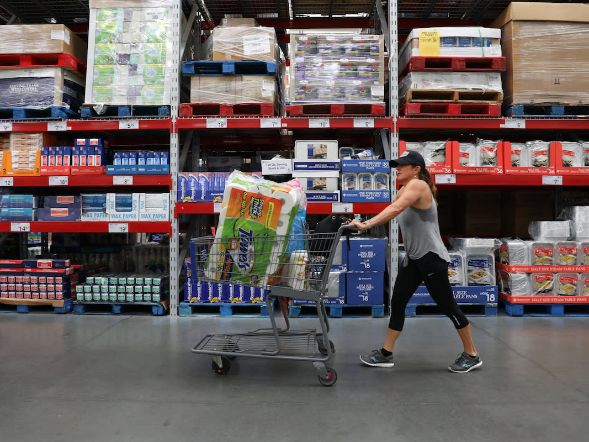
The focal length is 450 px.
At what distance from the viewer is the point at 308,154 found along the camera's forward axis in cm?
559

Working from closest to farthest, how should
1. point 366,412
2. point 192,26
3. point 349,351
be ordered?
point 366,412 → point 349,351 → point 192,26

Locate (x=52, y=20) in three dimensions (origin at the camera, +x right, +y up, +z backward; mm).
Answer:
(-3750, 3104, -7085)

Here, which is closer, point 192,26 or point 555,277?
point 555,277

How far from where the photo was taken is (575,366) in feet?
12.4

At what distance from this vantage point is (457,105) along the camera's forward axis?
5586 mm

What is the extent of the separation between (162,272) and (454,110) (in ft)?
15.1

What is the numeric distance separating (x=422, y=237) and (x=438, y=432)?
1487 mm

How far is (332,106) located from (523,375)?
358cm

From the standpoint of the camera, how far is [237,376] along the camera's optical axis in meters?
3.59

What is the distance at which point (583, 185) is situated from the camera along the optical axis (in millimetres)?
6141

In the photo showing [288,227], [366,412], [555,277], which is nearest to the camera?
[366,412]

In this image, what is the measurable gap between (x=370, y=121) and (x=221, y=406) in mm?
3875

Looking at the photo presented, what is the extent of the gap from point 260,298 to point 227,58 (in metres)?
3.05

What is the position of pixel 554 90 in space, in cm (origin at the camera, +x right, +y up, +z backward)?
(322, 162, -560)

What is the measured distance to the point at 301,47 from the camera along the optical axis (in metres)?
5.62

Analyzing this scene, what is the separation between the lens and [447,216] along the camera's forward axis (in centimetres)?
746

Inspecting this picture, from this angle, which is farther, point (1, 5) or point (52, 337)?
point (1, 5)

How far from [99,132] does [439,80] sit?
16.1 ft

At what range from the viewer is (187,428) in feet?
8.86

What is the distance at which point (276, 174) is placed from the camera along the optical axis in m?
5.61

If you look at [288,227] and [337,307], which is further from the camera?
[337,307]

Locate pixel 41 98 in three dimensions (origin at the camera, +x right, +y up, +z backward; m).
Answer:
(-3.24, 1.57, -5.83)
